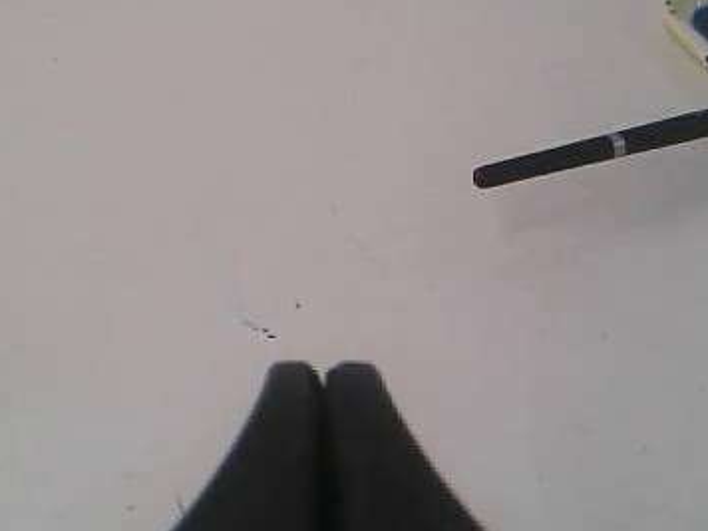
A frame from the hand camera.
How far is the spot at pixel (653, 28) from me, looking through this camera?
It's about 18.3 inches away.
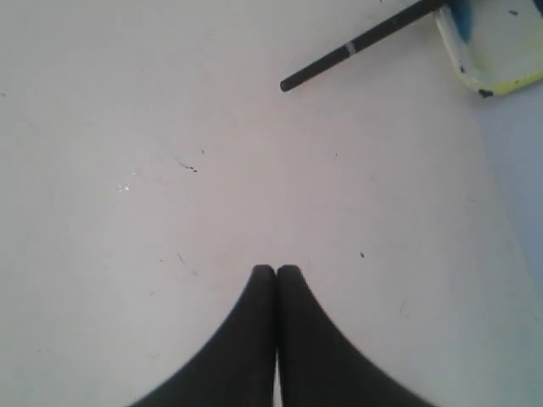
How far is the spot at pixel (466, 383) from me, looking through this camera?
It's about 13.2 inches away.
